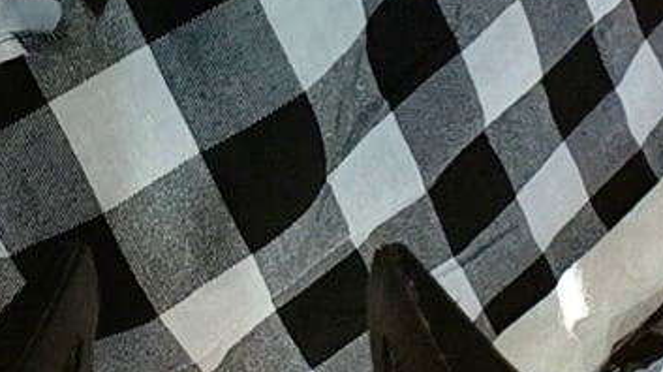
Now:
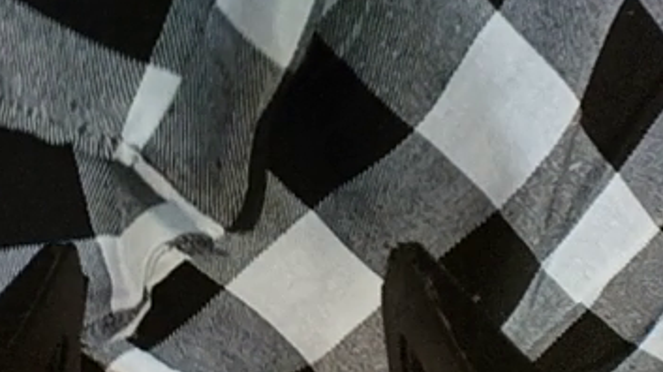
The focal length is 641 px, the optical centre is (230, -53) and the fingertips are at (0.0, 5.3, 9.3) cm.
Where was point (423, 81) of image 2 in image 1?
out of view
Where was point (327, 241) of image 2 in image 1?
[153, 79]
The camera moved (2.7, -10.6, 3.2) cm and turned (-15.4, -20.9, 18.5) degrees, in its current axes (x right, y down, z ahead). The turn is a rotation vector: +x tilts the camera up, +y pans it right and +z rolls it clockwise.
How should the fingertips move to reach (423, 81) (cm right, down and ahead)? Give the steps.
Match in image 1: out of view, so can't triangulate
Estimated depth ≈ 16.1 cm
Right of the camera ≈ 5.1 cm
Down from the camera ≈ 3.5 cm
Offset = (right, down, depth) - fingertips = (5.1, 3.5, 16.1) - (0.0, 5.3, 9.3) = (5.1, -1.8, 6.8) cm
Would the fingertips close on that exact spot? no
